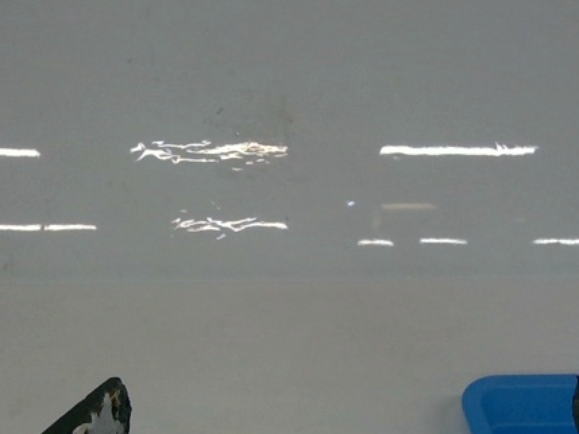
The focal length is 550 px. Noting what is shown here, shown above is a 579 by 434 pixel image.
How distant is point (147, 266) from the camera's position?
0.63 meters

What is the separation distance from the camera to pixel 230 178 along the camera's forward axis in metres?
0.62

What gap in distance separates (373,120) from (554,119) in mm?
201

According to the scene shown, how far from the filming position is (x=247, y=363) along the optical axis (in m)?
0.47

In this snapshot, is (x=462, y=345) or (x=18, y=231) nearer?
(x=462, y=345)

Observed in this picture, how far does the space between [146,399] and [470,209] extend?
1.317 feet

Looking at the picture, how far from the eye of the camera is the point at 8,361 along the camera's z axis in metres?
0.48

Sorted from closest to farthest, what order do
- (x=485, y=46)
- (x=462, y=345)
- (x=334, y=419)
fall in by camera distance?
(x=334, y=419)
(x=462, y=345)
(x=485, y=46)

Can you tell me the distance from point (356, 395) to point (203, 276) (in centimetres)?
26.1

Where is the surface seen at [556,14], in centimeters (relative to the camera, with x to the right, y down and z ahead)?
(28.5, -21.6, 59.2)

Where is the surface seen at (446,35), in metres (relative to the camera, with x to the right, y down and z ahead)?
(0.167, -0.192, 0.594)

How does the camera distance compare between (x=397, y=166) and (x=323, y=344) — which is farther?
(x=397, y=166)

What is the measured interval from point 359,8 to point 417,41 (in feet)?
0.23

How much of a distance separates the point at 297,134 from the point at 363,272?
17.3cm

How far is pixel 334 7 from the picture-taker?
596 millimetres

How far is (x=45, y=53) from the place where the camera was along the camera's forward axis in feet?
1.99

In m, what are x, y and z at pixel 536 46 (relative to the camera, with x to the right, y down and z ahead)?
(0.266, -0.183, 0.595)

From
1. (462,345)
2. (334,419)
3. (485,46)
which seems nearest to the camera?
(334,419)

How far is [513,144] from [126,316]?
456mm

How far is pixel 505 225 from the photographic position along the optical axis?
0.62 metres

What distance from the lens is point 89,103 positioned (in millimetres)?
612

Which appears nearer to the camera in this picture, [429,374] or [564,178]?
[429,374]

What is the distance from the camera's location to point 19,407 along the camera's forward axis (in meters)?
0.43
